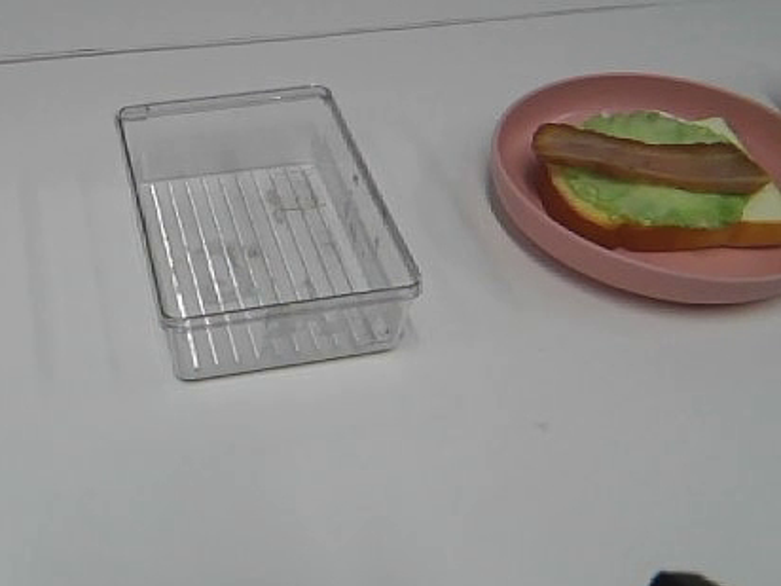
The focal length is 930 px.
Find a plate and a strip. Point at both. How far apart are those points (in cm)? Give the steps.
Plate: at (717, 274), depth ~ 52.7 cm
Strip: at (692, 165), depth ~ 54.8 cm
Gap across the image ~ 6.6 cm
Depth gap = 54.8 - 52.7 = 2.1 cm
Straight-line distance = sqrt(gap across the image**2 + depth gap**2) = sqrt(6.6**2 + 2.1**2) = 6.9 cm
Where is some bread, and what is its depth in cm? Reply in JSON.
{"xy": [768, 222], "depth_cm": 53.0}
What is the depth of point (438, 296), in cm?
52.5
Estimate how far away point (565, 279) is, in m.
0.534
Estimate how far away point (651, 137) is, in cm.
57.1
